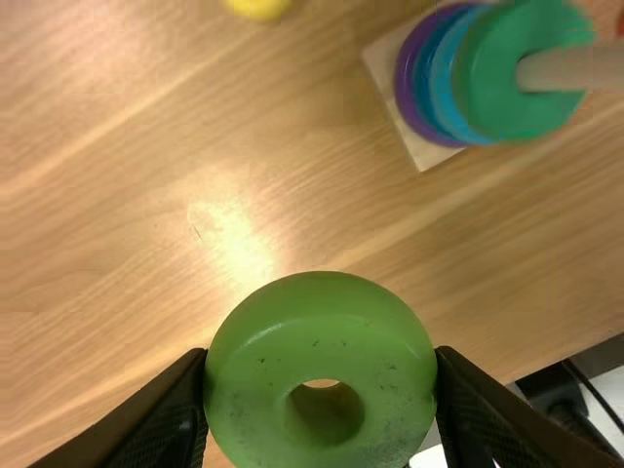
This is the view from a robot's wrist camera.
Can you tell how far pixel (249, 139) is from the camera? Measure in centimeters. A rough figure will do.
25 centimeters.
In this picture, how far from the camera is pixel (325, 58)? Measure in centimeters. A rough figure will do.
24 centimeters.
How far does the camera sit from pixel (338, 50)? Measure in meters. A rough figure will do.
0.24 meters.
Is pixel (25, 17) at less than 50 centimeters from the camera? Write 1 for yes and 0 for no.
1
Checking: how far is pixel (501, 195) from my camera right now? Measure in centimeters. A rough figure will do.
28 centimeters.
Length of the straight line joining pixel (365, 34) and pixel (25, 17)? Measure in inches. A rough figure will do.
8 inches.
